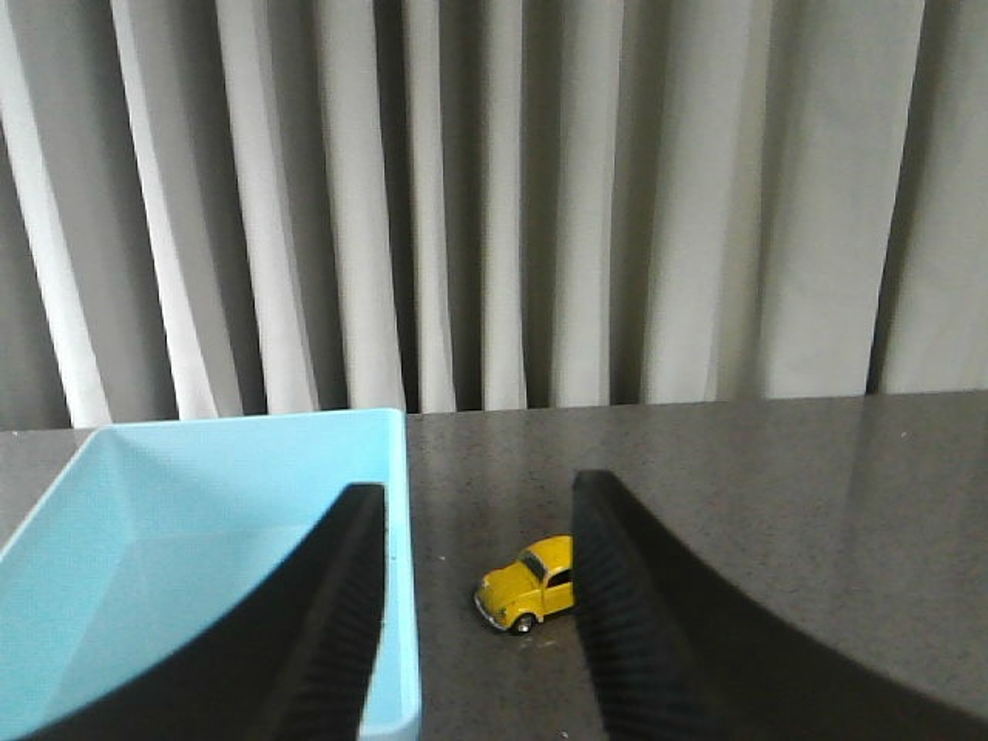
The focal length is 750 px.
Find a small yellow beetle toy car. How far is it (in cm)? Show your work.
Pixel: (522, 593)
Edges: (516, 560), (549, 615)
Apparent span = sqrt((549 - 516)**2 + (615 - 560)**2) = 64 px
True span ~ 4.4 cm
Distance from the camera = focal length * true span / apparent span = 750 * 4.4 / 64 = 51.6 cm
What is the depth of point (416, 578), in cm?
59.4
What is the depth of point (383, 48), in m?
0.73
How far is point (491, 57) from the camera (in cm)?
72.7
